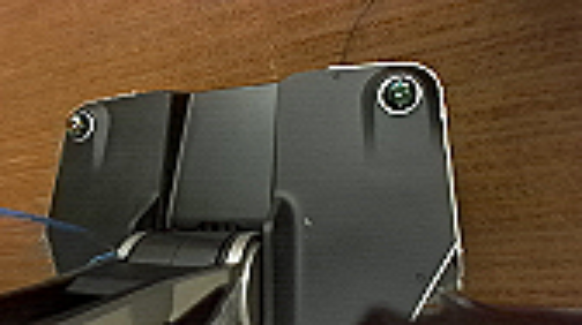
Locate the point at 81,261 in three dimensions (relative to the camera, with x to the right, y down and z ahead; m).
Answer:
(-0.344, 0.163, 0.513)

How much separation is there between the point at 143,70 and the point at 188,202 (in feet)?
1.732

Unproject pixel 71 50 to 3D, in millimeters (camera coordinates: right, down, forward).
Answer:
(-653, -336, 929)

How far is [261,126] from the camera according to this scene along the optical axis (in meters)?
0.510

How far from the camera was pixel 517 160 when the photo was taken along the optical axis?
1.945 ft

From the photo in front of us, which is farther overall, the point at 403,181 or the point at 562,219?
the point at 562,219

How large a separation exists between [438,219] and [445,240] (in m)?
0.026

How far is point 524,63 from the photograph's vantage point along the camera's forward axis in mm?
606

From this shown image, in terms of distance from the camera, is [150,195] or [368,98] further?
[150,195]

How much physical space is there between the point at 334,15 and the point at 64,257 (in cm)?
72.4

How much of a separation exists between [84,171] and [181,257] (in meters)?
0.317

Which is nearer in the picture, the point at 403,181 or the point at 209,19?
the point at 403,181

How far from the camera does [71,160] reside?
559mm

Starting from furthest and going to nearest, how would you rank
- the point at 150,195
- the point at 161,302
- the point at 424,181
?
the point at 150,195
the point at 424,181
the point at 161,302

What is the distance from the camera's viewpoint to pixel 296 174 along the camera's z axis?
0.441 m

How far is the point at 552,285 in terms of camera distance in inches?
22.26

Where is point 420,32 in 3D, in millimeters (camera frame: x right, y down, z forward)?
(278, -278, 666)

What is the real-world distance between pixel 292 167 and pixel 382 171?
0.403ft

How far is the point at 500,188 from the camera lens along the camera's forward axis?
23.44 inches

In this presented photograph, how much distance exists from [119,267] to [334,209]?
26.1 cm

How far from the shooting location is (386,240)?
1.308 ft

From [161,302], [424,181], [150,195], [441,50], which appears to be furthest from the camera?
[441,50]

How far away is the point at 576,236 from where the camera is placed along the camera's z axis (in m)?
0.552
